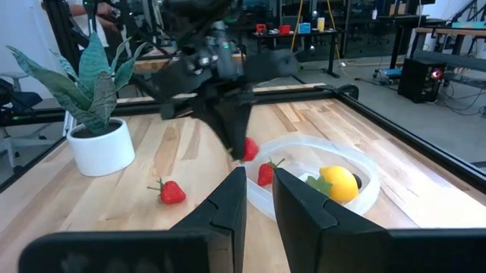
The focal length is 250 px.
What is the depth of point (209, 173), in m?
0.423
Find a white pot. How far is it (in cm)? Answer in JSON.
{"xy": [100, 148], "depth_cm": 41.3}
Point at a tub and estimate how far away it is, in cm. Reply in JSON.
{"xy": [367, 199], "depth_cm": 28.6}
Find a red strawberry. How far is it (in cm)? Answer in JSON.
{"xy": [249, 149], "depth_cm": 32.0}
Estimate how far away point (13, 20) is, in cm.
286.6
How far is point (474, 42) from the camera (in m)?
2.875
